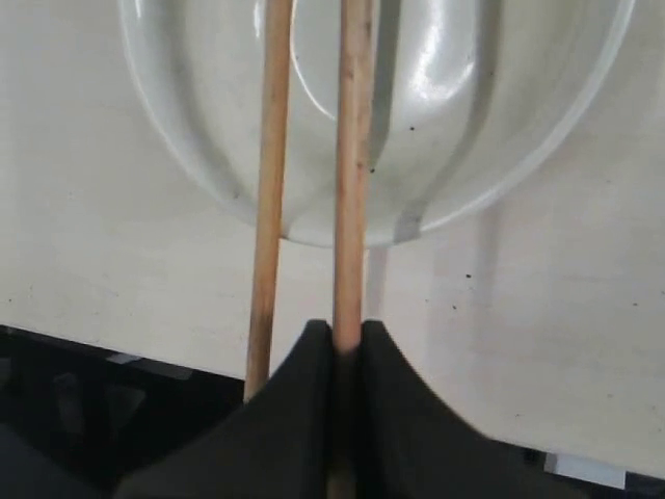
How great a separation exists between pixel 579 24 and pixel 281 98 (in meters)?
0.068

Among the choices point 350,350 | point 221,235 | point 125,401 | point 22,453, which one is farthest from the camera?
point 125,401

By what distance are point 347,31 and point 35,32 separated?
0.203m

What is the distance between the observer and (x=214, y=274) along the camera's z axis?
8.50 inches

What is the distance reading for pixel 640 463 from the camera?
161 millimetres

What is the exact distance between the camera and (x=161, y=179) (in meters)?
0.219

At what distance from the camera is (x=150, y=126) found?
0.217 meters

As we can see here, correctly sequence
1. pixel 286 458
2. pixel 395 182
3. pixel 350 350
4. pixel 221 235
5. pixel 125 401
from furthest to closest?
pixel 125 401 > pixel 221 235 > pixel 395 182 > pixel 350 350 > pixel 286 458

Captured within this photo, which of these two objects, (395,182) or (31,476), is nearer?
(395,182)

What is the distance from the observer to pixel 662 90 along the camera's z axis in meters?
0.144

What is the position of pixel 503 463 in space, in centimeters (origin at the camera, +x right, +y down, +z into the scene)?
(2.1, 2.9, 6.3)

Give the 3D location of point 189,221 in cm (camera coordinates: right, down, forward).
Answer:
(-6.0, -0.3, 21.6)

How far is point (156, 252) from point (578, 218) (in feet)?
0.550

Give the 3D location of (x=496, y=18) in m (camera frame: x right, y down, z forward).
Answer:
(0.048, -0.062, 0.151)

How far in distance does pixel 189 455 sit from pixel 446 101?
13.1 centimetres

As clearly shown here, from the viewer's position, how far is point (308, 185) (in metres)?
0.157

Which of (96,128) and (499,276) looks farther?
(96,128)

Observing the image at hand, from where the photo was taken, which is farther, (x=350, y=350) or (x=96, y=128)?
(x=96, y=128)

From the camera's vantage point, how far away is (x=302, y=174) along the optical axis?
163 mm

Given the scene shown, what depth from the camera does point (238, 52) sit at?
0.546ft

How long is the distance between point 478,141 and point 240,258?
10.9cm

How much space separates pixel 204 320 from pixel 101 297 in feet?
0.193

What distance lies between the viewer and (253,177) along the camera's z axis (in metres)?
0.150
